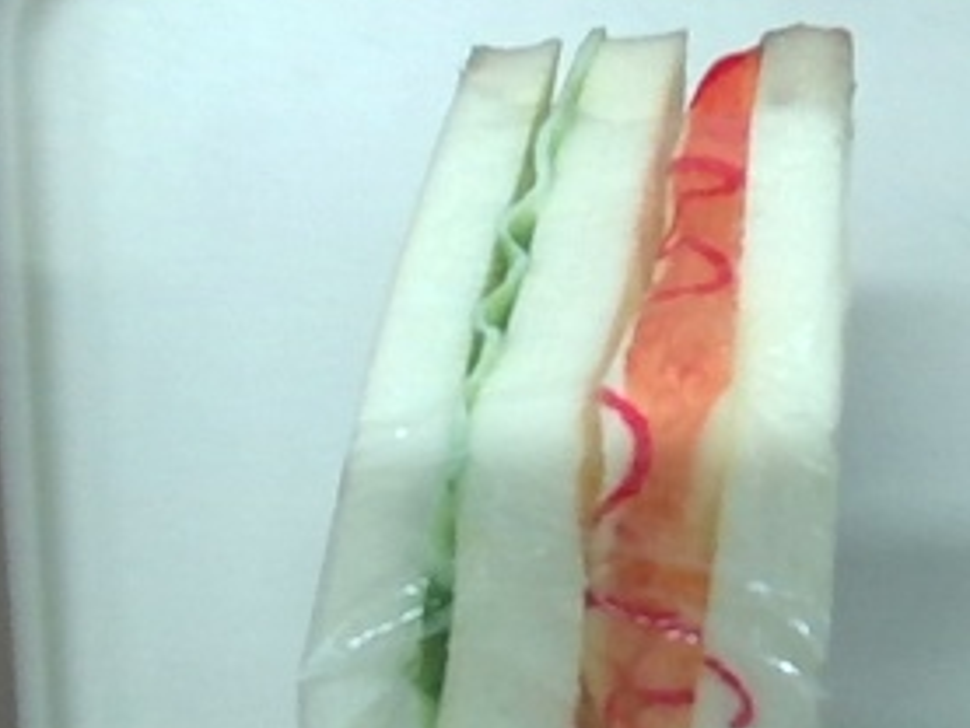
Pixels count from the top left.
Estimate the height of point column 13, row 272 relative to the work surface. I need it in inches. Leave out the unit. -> 0.0
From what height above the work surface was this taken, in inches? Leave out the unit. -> 13.1
